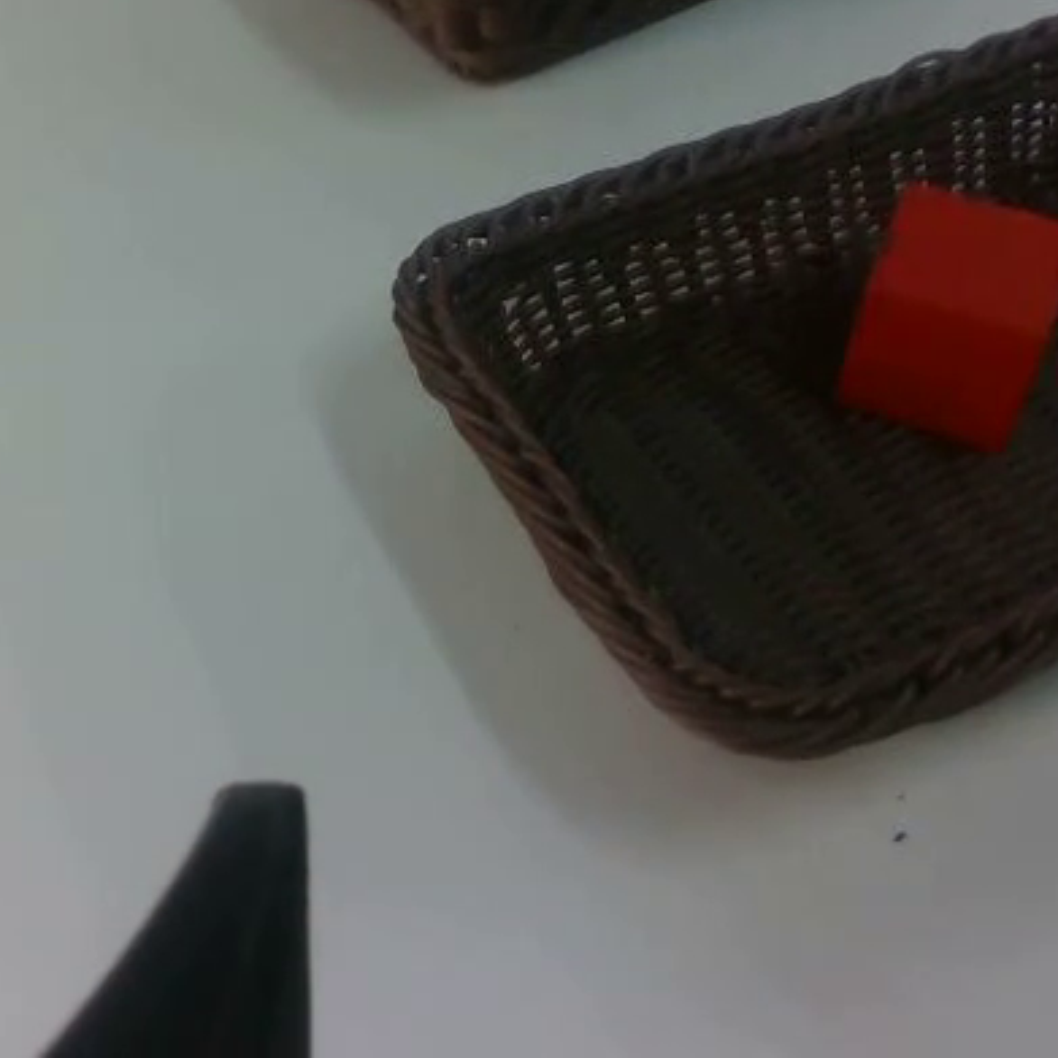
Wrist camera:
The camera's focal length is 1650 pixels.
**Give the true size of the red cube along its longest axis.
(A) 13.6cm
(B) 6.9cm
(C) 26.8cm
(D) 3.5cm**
(B)

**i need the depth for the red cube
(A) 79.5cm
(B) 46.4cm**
(B)

